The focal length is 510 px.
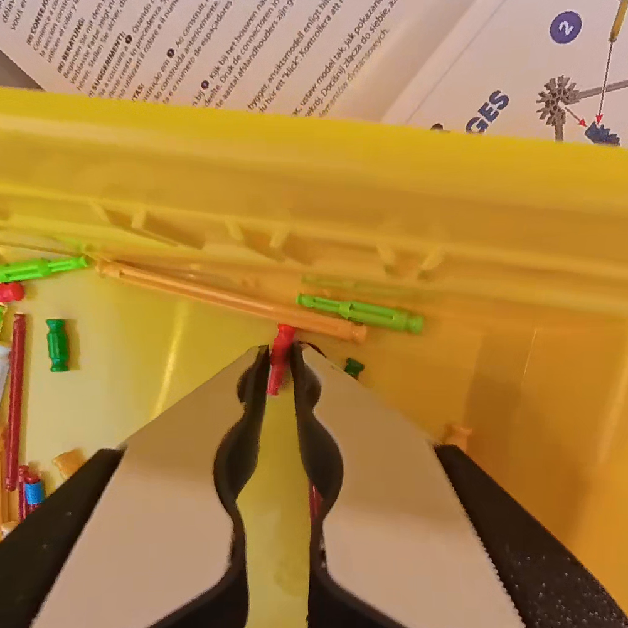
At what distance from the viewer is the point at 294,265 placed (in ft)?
0.37

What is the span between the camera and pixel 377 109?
0.15 m

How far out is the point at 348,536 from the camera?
0.241ft

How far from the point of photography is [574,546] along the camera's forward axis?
0.10m

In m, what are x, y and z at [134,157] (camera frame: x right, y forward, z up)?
(-0.021, 0.061, 0.017)

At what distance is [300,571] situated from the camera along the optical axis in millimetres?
153

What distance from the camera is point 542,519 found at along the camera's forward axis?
111 millimetres

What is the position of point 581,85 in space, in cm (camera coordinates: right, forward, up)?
(6.7, 14.4, 5.5)

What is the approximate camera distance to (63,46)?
0.17m

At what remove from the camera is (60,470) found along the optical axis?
0.526 feet

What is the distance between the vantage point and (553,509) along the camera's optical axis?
0.11m

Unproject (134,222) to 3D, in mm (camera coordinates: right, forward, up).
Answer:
(-30, 87, 14)
